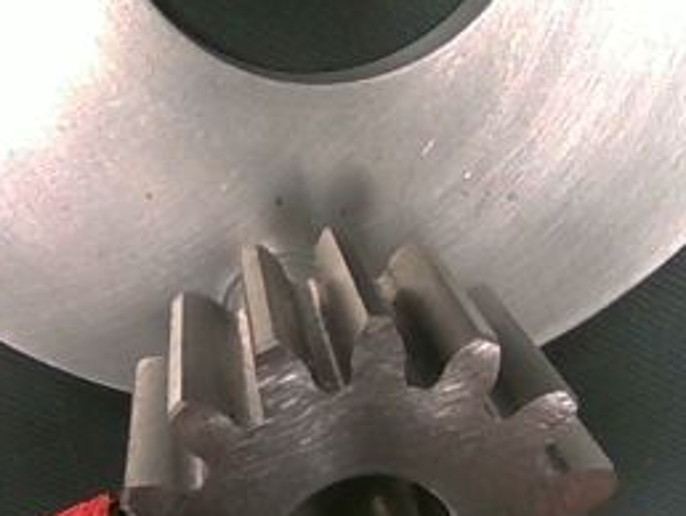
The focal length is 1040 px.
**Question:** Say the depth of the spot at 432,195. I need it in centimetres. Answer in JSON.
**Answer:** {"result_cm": 12.9}

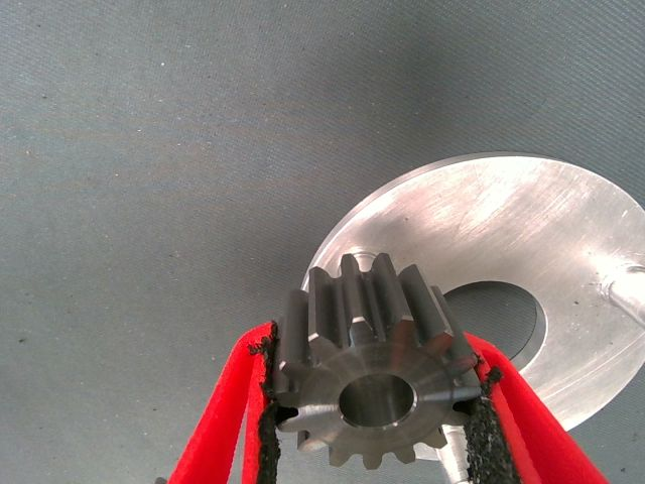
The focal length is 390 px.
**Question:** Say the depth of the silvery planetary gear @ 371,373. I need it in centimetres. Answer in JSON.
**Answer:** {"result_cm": 7.3}

